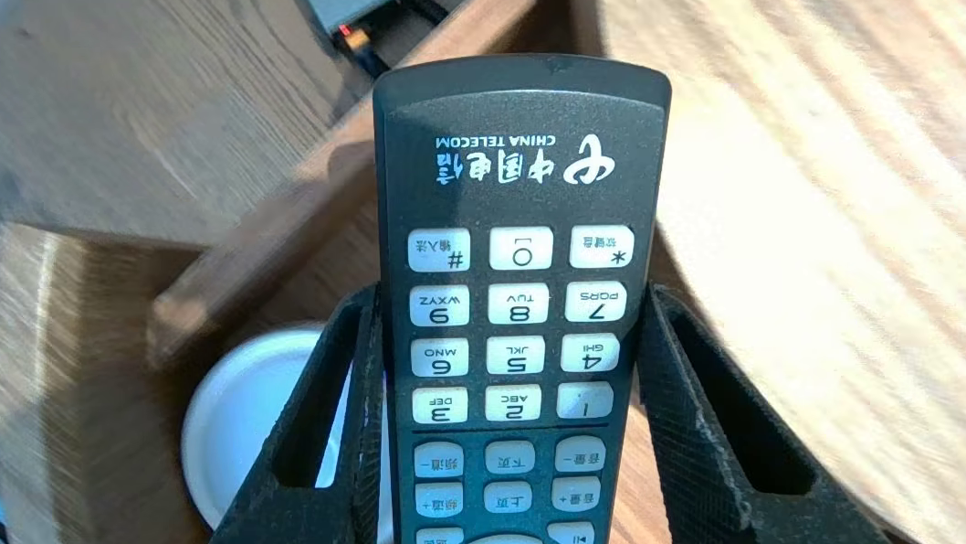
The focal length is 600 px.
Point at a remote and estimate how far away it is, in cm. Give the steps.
Position in the image: (523, 252)
Edges: (384, 339), (637, 339)
Size in the image = 637 − 384 = 253 px
Physical size ≈ 4.6 cm
Depth = focal length × physical size ÷ size in the image = 600 × 4.6 ÷ 253 = 10.9 cm
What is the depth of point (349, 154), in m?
0.167
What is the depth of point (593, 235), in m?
0.101
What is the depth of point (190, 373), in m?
0.198
